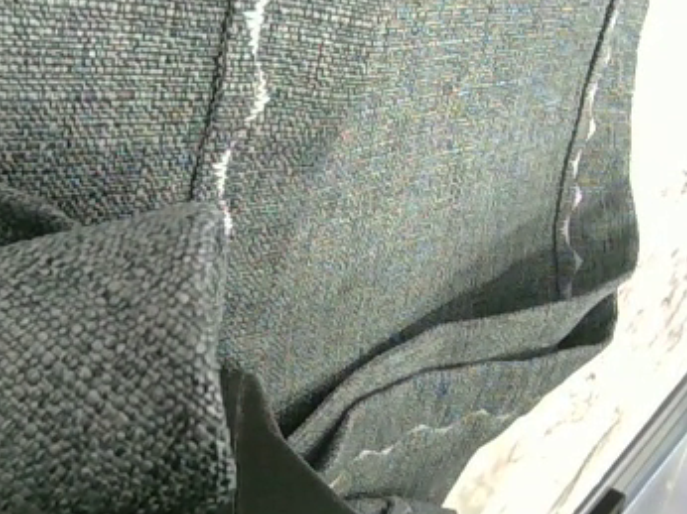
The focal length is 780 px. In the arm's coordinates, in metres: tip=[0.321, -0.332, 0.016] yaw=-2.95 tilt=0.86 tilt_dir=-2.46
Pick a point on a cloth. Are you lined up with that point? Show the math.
Cloth: at (340, 24)
Spot straight below the gripper: (204, 376)
Gap right in the picture ≈ 0.035 m
Gap up in the picture ≈ 0.061 m
Picture right, in the arm's axes = (cos(yaw), sin(yaw)) = (cos(-2.95), sin(-2.95)) = (-0.982, -0.190)
Picture up, in the arm's axes = (-sin(yaw), cos(yaw)) = (0.190, -0.982)
Move = gap right · picture right + gap up · picture up = 0.035 · (-0.982, -0.190) + 0.061 · (0.190, -0.982) = (-0.023, -0.067) m
Goal = tip + move = (0.321, -0.332) + (-0.023, -0.067) = (0.298, -0.399) m
Distance to move = √((-0.023)² + (-0.067)²) = 0.071 m
Lined up (within 0.02 m)? 0.071 ≥ 0.02, so no
